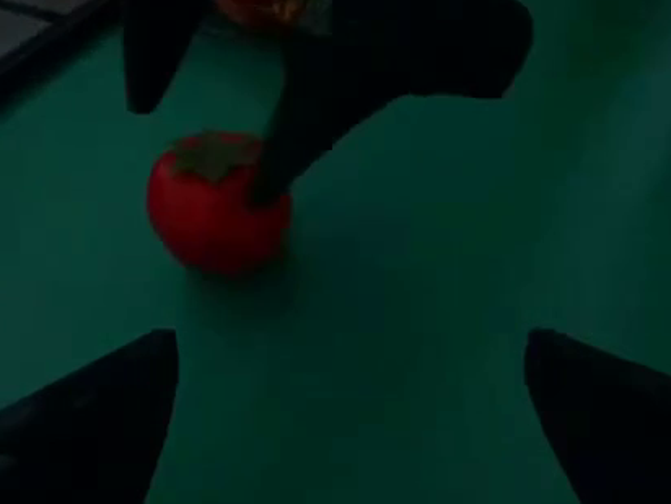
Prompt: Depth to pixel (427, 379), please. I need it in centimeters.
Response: 22.5 cm.

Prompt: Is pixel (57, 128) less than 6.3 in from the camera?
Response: No.

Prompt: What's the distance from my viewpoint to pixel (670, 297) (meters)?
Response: 0.246 m.

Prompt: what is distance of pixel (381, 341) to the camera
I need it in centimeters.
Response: 23.8 cm.

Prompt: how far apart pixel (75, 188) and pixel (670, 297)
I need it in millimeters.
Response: 323 mm.

